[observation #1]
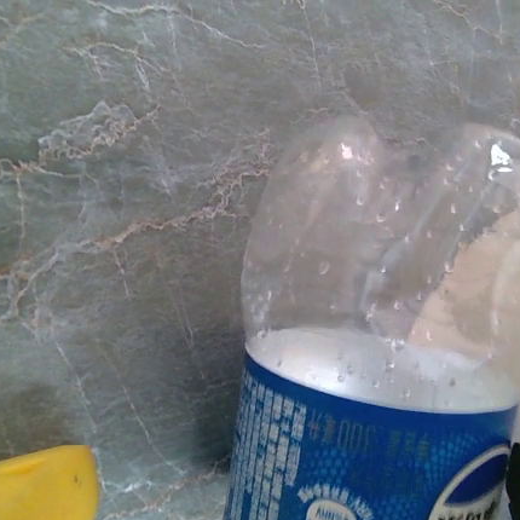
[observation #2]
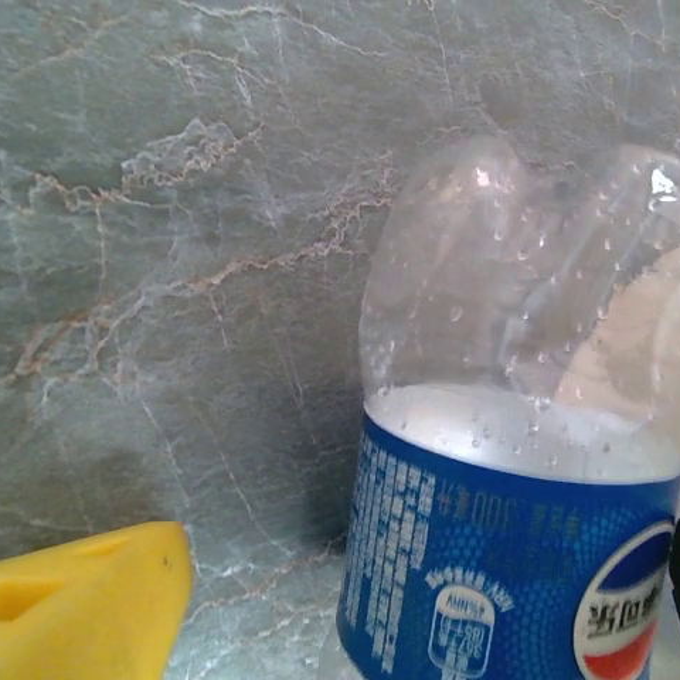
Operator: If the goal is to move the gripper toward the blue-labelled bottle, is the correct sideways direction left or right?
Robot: right
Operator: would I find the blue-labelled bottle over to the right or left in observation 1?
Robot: right
